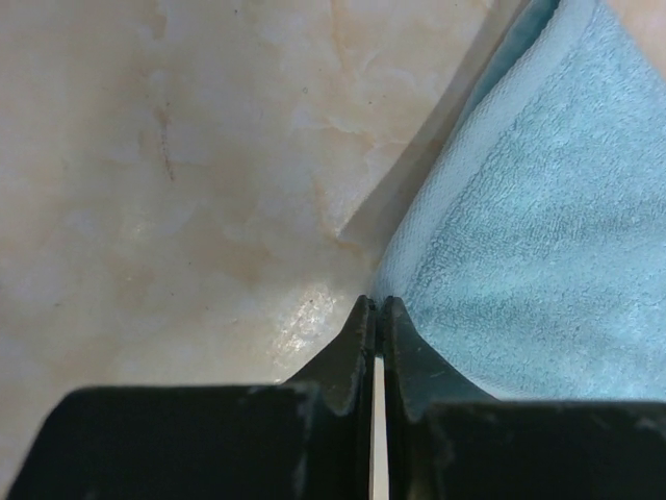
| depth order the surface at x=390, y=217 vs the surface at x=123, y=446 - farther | the surface at x=390, y=217 |
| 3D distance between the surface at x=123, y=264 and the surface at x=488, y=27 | 14.3 centimetres |
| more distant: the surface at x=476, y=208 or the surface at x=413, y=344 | the surface at x=476, y=208 |
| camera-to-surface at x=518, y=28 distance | 15.3 centimetres |
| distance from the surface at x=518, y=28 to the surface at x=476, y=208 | 6.6 centimetres |
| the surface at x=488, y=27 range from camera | 15.1 centimetres |
